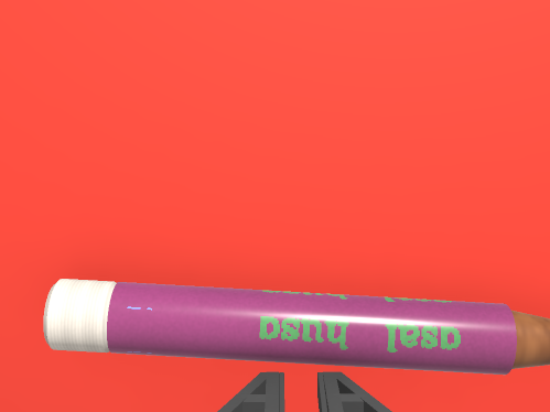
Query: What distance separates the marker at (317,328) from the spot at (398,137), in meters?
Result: 0.043 meters.
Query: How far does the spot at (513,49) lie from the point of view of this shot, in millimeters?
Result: 131 millimeters.
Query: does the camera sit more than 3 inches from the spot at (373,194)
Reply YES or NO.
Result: YES.
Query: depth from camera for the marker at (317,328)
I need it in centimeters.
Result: 13.2 centimeters.
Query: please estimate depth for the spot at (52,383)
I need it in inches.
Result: 6.0 inches.
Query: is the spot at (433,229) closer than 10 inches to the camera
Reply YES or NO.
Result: YES.
